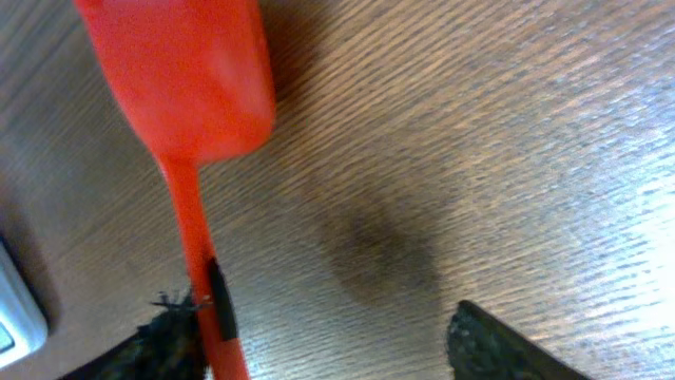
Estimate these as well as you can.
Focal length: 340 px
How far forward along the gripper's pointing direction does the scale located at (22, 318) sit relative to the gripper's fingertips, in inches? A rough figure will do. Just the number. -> 2
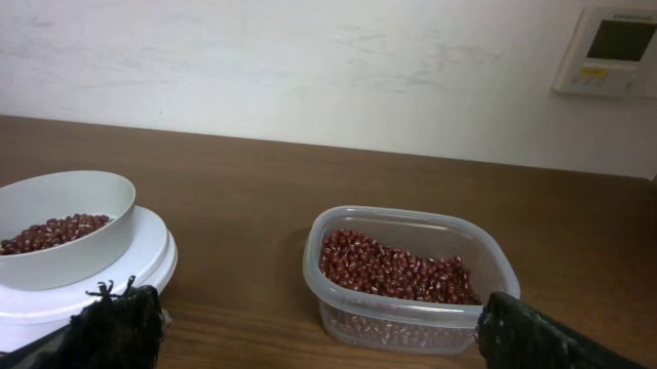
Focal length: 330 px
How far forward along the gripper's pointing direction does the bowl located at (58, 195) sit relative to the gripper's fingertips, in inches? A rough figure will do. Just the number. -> 8
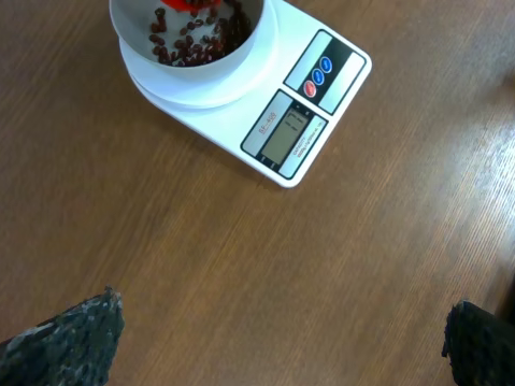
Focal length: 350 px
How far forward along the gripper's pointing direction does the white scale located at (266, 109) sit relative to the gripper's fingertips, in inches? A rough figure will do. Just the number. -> 10
